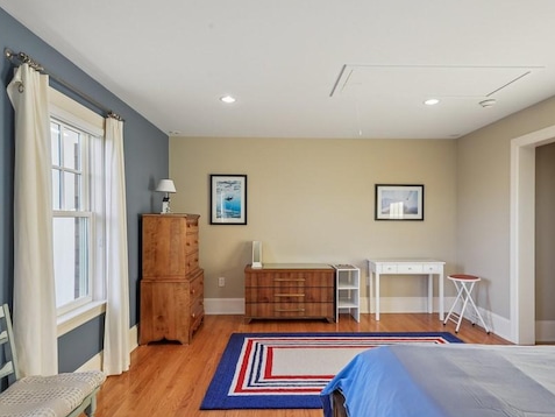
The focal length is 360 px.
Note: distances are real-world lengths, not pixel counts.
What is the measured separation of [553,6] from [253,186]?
12.7 feet

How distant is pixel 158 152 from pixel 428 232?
12.8 feet

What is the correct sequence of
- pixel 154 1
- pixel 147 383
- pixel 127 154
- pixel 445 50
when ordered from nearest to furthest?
pixel 154 1 < pixel 445 50 < pixel 147 383 < pixel 127 154

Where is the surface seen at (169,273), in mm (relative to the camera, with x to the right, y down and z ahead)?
(-1157, 694, 3927)

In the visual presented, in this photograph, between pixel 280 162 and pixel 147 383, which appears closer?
pixel 147 383

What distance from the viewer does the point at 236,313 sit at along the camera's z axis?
5.08 meters

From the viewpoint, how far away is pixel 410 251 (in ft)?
16.8

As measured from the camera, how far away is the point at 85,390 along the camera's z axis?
6.31 feet

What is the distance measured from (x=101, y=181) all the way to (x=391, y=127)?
3.33 metres

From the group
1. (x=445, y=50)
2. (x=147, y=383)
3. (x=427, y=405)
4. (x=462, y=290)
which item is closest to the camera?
(x=427, y=405)

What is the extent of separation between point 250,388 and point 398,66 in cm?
273

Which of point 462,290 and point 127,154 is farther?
point 462,290

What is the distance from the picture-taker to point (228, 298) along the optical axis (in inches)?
201

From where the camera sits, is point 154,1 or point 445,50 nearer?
point 154,1

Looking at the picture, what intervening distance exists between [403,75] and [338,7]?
3.65ft

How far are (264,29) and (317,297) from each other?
11.1 ft

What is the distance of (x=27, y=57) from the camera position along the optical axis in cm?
214

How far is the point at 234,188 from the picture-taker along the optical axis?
515cm

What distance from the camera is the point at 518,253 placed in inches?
146

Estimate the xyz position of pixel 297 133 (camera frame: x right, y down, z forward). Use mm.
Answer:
(275, -1019, 4863)

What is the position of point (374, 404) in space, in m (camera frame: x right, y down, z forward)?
(0.38, 0.76, 1.37)

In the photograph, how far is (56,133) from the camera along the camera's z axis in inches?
113

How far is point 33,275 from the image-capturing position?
2095mm
